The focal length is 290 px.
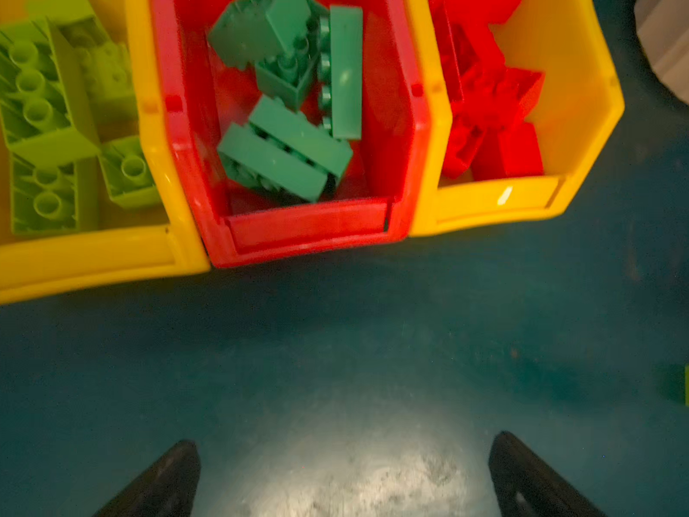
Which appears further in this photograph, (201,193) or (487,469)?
(487,469)

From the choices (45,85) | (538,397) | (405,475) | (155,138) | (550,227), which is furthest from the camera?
(550,227)

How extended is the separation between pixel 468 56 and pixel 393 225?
13.7 centimetres

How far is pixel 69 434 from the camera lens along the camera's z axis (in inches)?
6.42

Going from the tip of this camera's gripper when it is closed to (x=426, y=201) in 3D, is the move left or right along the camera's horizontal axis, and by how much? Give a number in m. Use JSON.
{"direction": "right", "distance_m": 0.048}

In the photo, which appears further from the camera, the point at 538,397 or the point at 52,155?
the point at 538,397

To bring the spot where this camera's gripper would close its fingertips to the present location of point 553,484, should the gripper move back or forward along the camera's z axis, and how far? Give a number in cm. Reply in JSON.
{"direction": "back", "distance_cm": 2.7}

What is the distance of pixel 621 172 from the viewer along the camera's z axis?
26.7 centimetres

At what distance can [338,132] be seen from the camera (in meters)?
0.182

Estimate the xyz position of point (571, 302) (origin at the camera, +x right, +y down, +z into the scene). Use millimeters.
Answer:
(187, 34, 238)

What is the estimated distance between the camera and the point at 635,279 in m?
0.253

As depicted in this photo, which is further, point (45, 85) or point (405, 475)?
point (405, 475)

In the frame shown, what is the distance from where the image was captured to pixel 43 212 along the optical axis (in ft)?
0.517

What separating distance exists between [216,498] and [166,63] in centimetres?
21.9

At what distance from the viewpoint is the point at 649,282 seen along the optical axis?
0.256 m

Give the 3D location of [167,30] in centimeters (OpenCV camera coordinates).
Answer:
(-7.5, -9.0, 12.4)

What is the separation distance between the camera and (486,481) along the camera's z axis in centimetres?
20.4

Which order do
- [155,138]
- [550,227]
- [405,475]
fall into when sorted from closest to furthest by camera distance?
[155,138]
[405,475]
[550,227]

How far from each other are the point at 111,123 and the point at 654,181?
0.449 metres

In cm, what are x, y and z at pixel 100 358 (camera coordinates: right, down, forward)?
(-14.7, 5.7, 17.1)

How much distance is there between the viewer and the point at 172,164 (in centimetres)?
12.1

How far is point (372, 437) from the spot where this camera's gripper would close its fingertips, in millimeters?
119

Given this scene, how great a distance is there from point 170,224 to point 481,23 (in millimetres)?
244

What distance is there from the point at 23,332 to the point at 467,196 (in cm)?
27.5

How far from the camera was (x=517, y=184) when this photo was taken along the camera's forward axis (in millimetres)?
188

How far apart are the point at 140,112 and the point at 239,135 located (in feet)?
0.187

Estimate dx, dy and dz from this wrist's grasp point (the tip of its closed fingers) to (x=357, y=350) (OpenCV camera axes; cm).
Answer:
(0.9, 0.7, 10.7)
